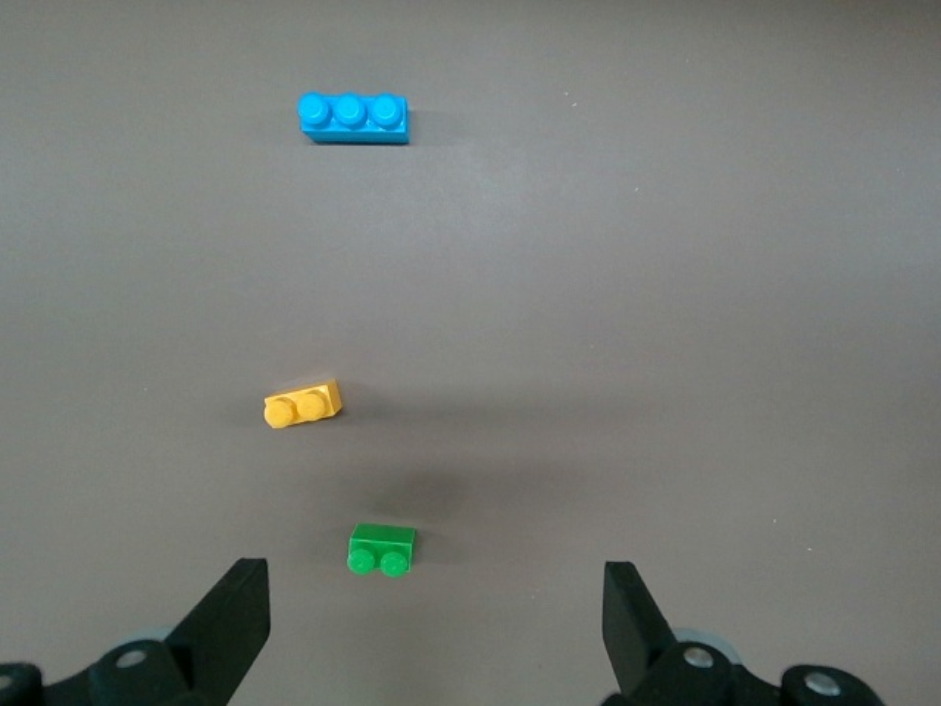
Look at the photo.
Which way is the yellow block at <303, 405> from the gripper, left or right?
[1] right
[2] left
[2]

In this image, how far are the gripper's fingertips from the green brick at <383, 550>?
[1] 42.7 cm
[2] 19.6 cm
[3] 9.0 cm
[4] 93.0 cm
[1]

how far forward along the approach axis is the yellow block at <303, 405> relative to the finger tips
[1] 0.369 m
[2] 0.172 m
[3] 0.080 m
[1]

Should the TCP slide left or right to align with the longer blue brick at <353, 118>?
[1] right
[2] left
[2]

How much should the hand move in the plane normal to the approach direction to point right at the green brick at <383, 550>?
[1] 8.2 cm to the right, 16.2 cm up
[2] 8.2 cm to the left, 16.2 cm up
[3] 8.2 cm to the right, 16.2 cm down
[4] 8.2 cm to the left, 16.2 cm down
[4]

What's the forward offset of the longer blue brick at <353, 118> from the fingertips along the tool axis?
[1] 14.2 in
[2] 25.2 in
[1]

